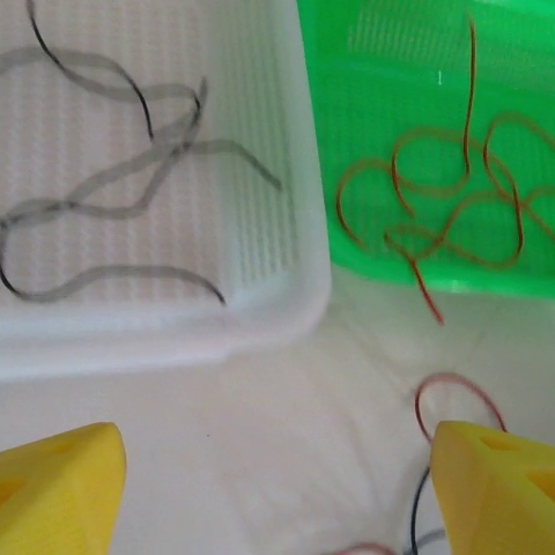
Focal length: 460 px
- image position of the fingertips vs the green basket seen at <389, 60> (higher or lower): lower
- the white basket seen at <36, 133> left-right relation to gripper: left
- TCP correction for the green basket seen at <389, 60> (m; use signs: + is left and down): [-0.11, -0.07]
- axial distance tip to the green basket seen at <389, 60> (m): 0.40
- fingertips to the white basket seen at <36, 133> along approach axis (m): 0.27
